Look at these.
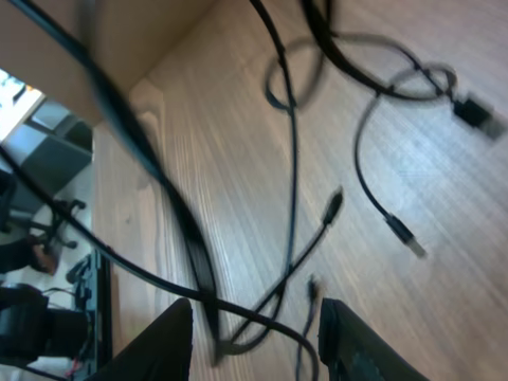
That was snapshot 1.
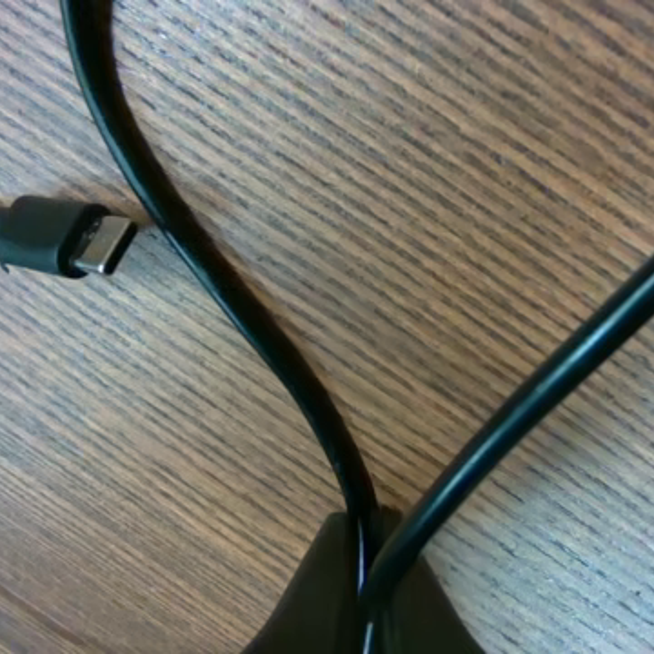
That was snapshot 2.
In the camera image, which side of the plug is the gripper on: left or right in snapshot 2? right
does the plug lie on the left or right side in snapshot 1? right
